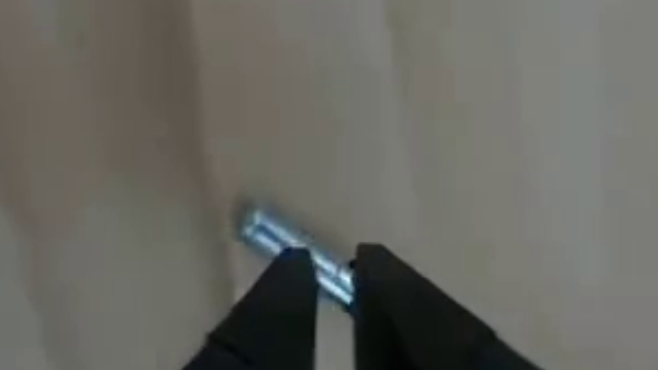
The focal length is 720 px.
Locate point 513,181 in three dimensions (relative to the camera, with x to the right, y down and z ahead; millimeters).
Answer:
(43, -1, 174)

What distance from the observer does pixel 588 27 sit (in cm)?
16.8

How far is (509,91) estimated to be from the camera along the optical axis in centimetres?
16.8

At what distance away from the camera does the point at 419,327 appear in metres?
0.08

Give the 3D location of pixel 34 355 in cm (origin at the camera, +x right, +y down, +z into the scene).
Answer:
(-6.8, 3.9, 15.9)

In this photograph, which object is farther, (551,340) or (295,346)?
(551,340)

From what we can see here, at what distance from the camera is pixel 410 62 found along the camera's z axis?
0.528 feet

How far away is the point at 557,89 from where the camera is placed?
0.17 metres

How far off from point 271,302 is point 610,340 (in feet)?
0.45

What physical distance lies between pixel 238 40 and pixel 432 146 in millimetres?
51

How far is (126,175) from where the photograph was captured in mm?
153

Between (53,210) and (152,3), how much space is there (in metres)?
0.05

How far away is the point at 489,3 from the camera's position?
16.1 centimetres

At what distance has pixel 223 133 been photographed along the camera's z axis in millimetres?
156

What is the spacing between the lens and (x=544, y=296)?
0.18 metres

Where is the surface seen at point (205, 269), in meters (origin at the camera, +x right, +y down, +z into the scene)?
(-0.029, 0.019, 0.163)

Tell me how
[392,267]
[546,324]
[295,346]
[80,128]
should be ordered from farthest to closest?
1. [546,324]
2. [80,128]
3. [392,267]
4. [295,346]

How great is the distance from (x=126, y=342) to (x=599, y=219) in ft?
0.38

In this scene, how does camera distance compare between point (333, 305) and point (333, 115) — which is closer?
point (333, 305)

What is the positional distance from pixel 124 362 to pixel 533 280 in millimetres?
100

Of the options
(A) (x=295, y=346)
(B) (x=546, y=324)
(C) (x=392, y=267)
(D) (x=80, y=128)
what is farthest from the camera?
(B) (x=546, y=324)

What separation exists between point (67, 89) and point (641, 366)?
15.9 centimetres
